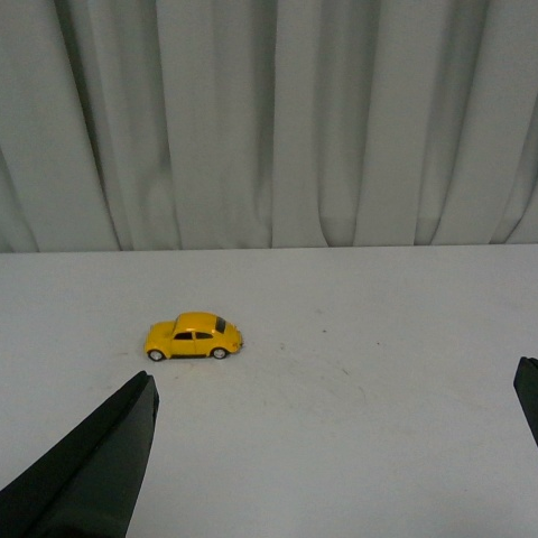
- The toy at pixel [198, 333] - right of the hand or not?
= No
- Going 53 centimeters along the direction the fingers point: short of the toy at pixel [198, 333] still?
= No
